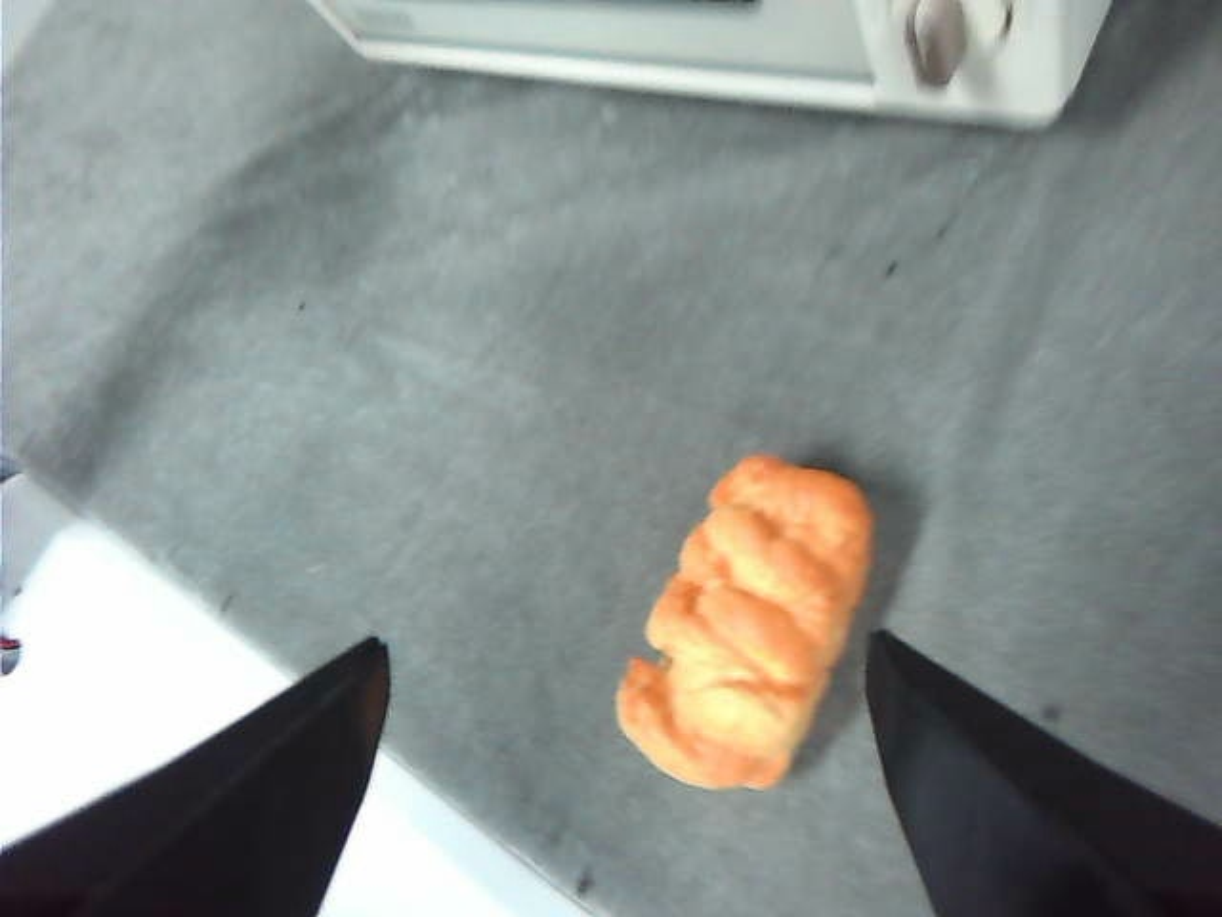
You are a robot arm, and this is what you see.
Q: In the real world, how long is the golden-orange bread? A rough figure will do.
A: It's about 11 centimetres long.
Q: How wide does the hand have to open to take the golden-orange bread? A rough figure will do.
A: The golden-orange bread: about 6 centimetres.
